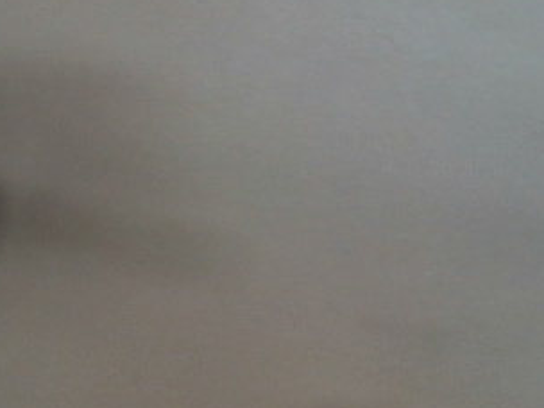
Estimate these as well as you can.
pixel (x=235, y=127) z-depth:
39.2 centimetres
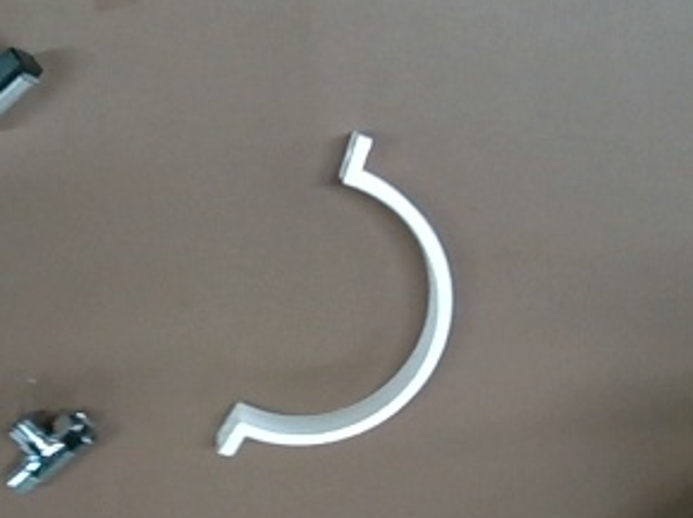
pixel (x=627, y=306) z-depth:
55.7 centimetres
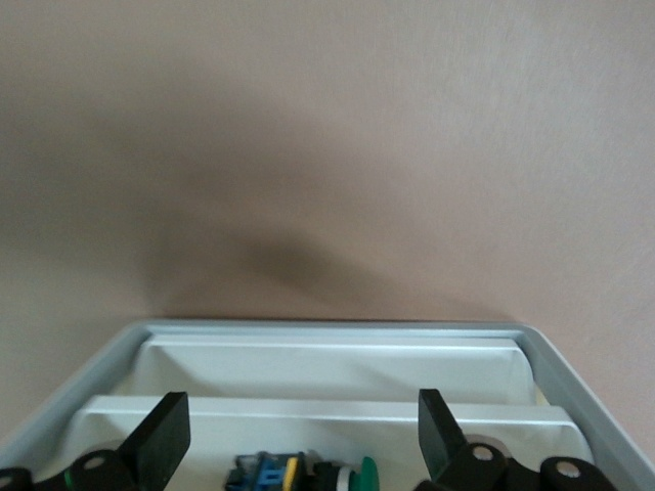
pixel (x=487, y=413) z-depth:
19.0 centimetres
